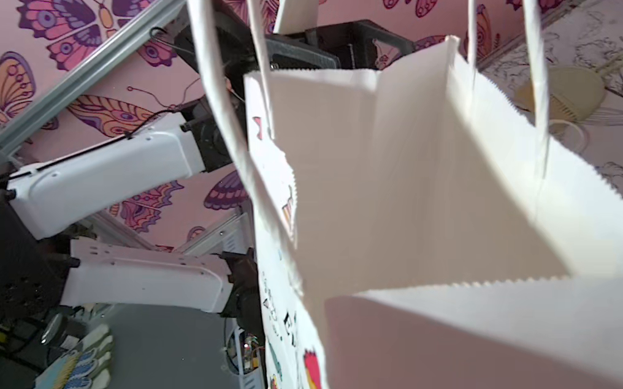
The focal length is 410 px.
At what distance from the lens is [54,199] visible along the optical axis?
0.417 m

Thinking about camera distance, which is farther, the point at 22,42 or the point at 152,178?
the point at 22,42

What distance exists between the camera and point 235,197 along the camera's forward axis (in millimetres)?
909

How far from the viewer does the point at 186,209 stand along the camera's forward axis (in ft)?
2.931

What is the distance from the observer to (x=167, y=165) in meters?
0.445

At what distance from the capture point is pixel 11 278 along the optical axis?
41.5cm

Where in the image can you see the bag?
(483, 357)

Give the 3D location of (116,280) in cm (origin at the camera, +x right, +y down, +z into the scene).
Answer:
(-22.1, 9.3, 47.9)

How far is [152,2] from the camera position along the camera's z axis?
644 millimetres

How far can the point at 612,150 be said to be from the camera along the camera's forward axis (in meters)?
0.545

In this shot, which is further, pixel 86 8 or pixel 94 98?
pixel 94 98

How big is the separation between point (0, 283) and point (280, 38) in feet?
1.140

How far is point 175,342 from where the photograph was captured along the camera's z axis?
0.781 metres

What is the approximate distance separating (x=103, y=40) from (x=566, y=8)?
0.812 metres

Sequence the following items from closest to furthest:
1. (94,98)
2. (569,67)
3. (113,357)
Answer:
(569,67) < (94,98) < (113,357)

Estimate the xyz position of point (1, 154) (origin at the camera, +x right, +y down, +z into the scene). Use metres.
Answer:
(-0.508, -0.060, 0.705)

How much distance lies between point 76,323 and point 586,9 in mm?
1174
